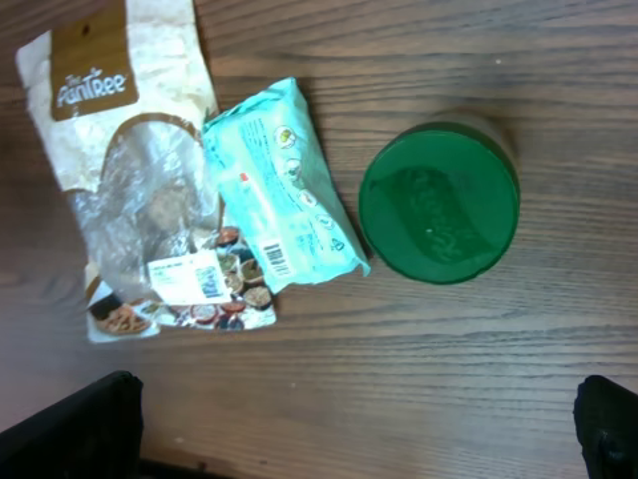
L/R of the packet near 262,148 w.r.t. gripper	left
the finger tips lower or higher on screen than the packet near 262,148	lower
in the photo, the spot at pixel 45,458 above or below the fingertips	below
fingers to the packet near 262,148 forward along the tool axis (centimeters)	16.9
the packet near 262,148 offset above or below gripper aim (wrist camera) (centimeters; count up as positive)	1.6
